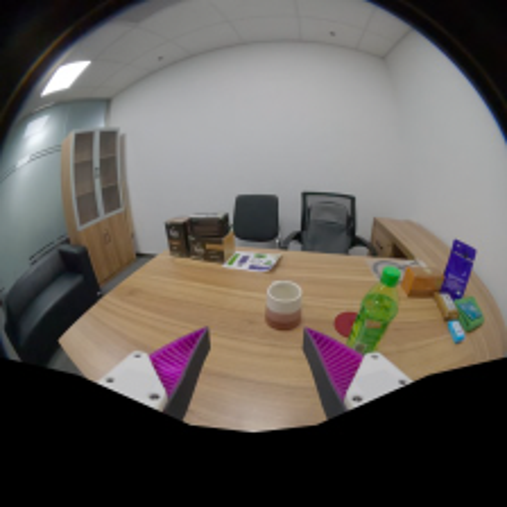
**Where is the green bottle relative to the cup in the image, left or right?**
Right.

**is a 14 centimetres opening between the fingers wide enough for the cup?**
Yes.

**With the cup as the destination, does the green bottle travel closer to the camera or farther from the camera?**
Farther.

